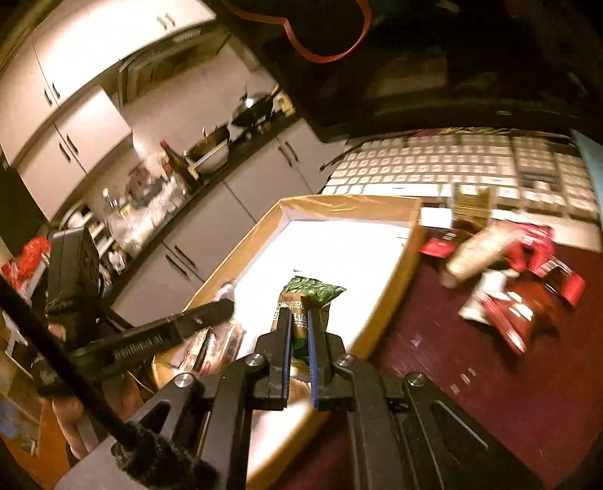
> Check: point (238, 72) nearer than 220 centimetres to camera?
Yep
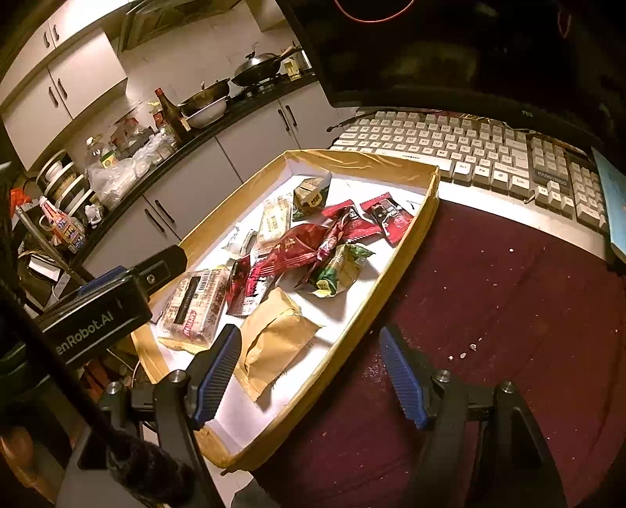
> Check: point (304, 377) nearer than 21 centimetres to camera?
Yep
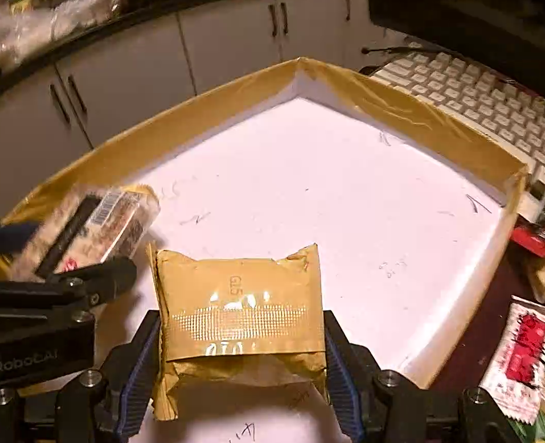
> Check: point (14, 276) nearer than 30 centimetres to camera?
Yep
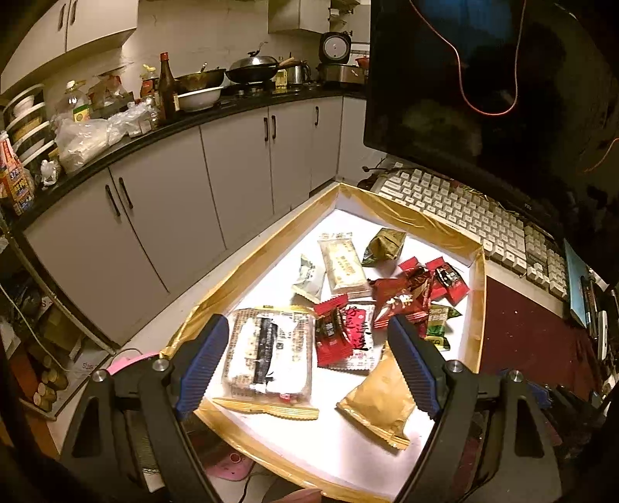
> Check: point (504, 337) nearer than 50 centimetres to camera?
Yep
